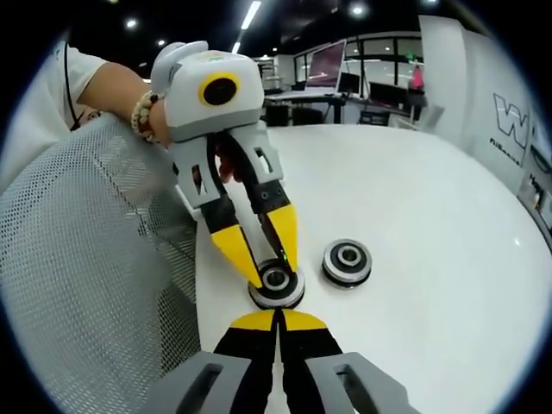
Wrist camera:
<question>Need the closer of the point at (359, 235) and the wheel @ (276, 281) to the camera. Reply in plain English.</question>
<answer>the wheel @ (276, 281)</answer>
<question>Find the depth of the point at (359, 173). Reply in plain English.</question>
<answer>Looks like 264mm.</answer>
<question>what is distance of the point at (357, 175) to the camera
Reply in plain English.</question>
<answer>I'd say 260mm.</answer>
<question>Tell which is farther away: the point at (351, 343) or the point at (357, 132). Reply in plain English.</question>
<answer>I think the point at (357, 132).</answer>
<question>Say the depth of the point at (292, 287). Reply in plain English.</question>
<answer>Maybe 126mm.</answer>
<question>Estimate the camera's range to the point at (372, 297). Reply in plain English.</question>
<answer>Estimated at 127mm.</answer>
